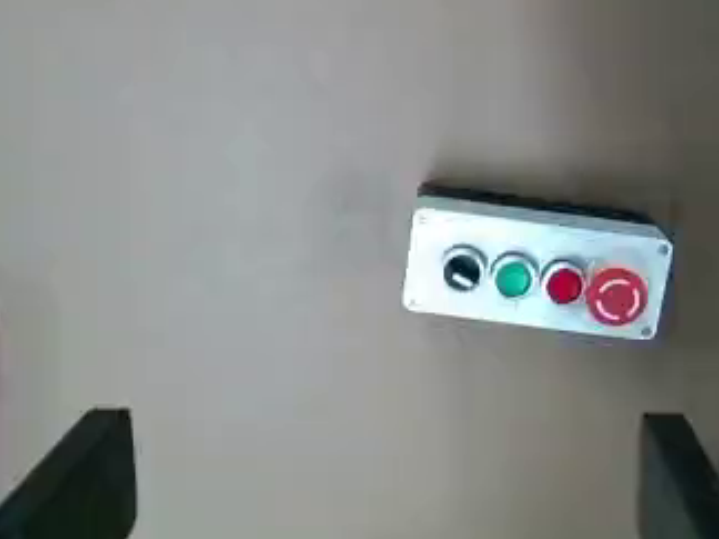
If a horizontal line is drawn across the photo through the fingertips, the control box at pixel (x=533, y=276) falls above it.
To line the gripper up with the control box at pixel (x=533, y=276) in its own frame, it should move 63 millimetres to the right and 82 millimetres down.
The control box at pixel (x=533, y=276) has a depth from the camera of 555 millimetres.
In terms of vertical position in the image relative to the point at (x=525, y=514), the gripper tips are further up.
